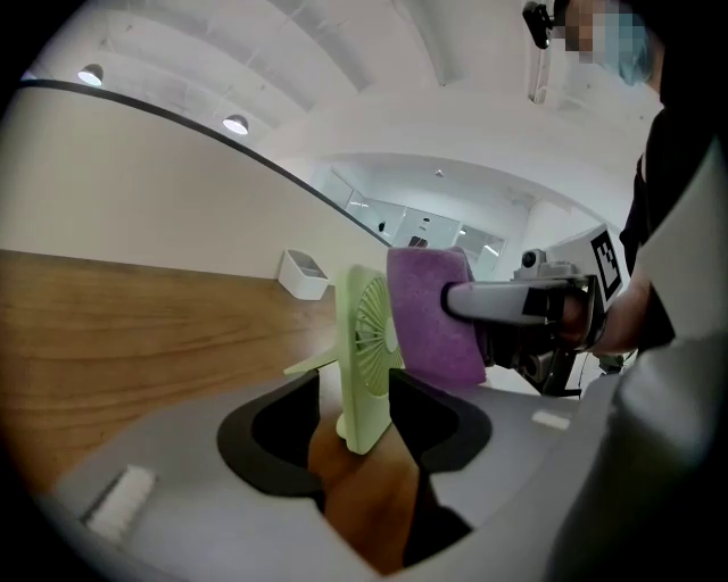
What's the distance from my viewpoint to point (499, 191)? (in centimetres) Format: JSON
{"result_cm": 257}
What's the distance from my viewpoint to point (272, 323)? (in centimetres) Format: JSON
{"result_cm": 25}
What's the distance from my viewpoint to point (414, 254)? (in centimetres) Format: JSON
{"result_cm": 11}
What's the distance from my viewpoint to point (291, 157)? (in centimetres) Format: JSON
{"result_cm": 289}
